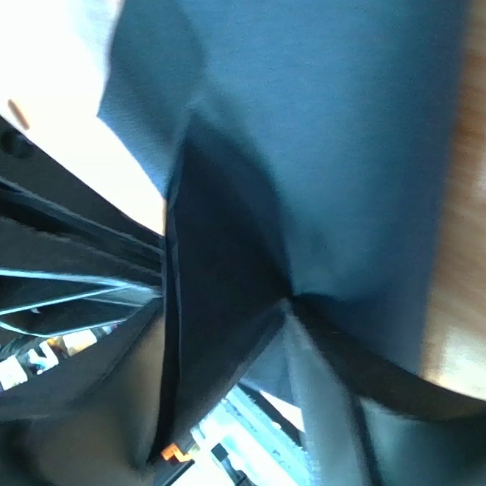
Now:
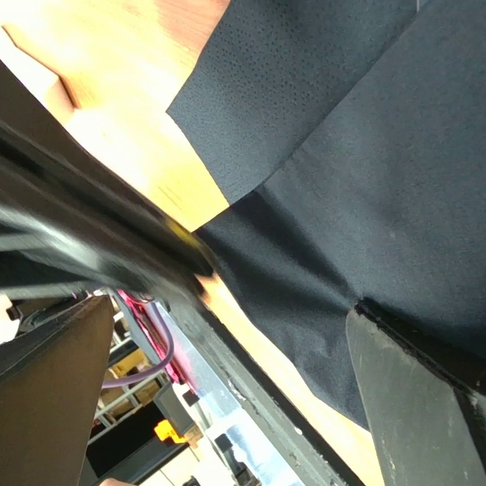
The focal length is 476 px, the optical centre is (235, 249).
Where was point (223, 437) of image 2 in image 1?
[219, 446]
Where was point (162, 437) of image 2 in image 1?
[167, 457]
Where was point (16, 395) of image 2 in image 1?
on the gripper
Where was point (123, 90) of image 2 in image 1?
[60, 104]
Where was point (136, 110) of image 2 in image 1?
[75, 123]
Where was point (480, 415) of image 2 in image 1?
on the gripper
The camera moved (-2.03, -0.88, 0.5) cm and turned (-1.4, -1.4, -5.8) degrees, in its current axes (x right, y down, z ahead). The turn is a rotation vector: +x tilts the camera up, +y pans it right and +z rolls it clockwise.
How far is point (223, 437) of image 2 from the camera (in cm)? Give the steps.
Same point in image 1: (219, 446)
Lens distortion: small
Corrected for the turn = (219, 446) rotated by (1.4, 1.4, 5.8) degrees = (212, 430)
Parallax in x = 212 − 223 = -11 px
Pixels from centre = 212 − 235 = -23 px
Depth = (focal length × move right − pixels from centre × move ahead) ÷ parallax = (476 × (-2.03) − (-23) × 0.5) ÷ (-11) = (-966.28 − (-11.5)) ÷ (-11) = -954.78 ÷ (-11) = 86.8 cm
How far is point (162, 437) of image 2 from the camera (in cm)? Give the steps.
Same point in image 1: (167, 457)
Lens distortion: small
Corrected for the turn = (167, 457) rotated by (1.4, 1.4, 5.8) degrees = (160, 435)
Parallax in x = 160 − 162 = -2 px, too small to triangulate
Depth by eye ≈ 490.9 cm
